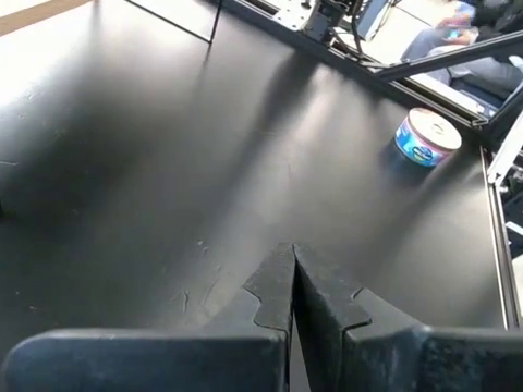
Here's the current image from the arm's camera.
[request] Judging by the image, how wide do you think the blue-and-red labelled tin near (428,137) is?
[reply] That'd be about 0.078 metres.
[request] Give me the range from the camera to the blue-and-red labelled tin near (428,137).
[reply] Roughly 0.487 metres.
